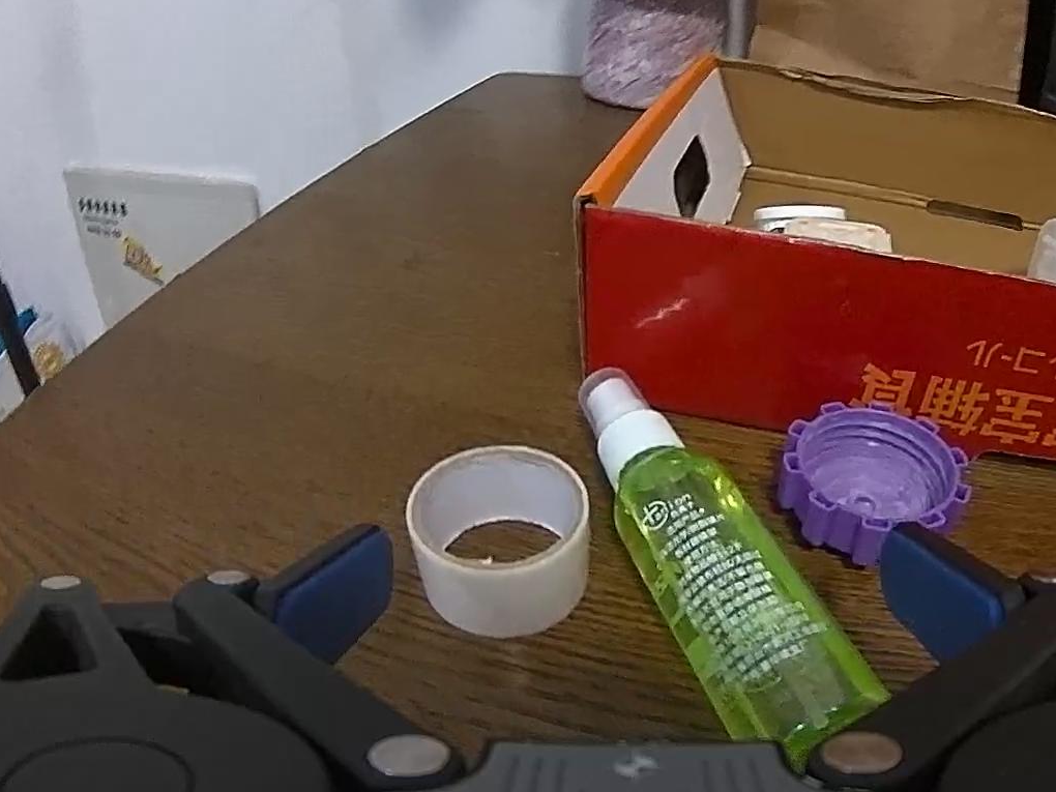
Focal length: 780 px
Q1. With image x growing to the right, if the target is the white tape roll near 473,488 and the gripper is at the purple lid, is the error (target x minus gripper x) positive or negative? Return JSON.
A1. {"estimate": "negative"}

Q2. If you faced the camera, which of your ears, right or left, would be farther from the purple lid? Return JSON.
A2. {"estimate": "right"}

Q3. Which vertical rule-of-thirds line is the green spray bottle near 778,670 farther from: left or right? Return JSON.
A3. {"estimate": "left"}

Q4. To wedge a folded napkin into the gap between the green spray bottle near 778,670 and the white tape roll, which side of the white tape roll should it go against, from the camera's view: right or left? Return JSON.
A4. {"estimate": "right"}

Q5. Suppose you skip the green spray bottle near 778,670 except when it is farther from the camera than the purple lid. Do you skip the green spray bottle near 778,670? Return JSON.
A5. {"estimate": "yes"}

Q6. Pulled directly away from the camera, would the purple lid lead the way ahead of the green spray bottle near 778,670? Return JSON.
A6. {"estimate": "yes"}

